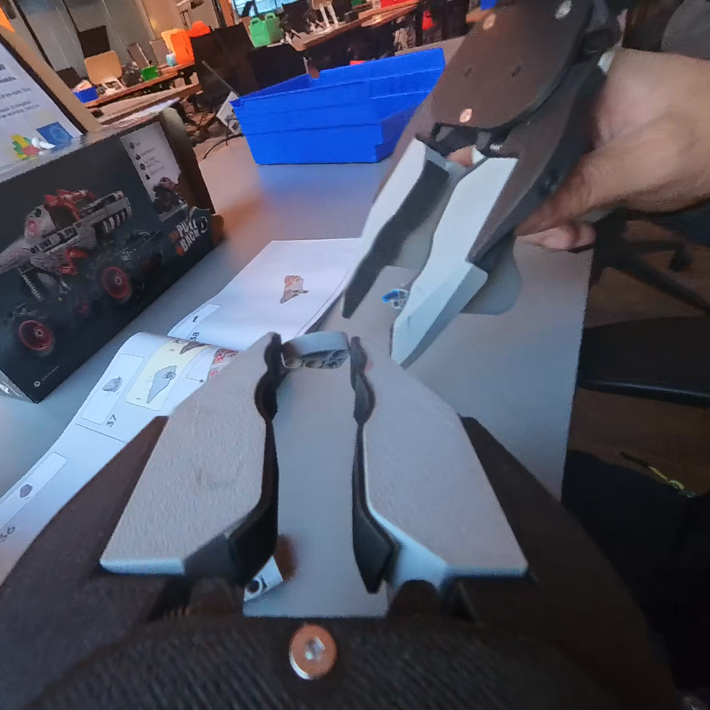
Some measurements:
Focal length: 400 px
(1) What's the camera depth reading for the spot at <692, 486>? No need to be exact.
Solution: 92 centimetres
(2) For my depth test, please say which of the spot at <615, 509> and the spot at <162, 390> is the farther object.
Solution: the spot at <615, 509>
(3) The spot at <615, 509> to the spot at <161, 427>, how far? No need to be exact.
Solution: 37 centimetres
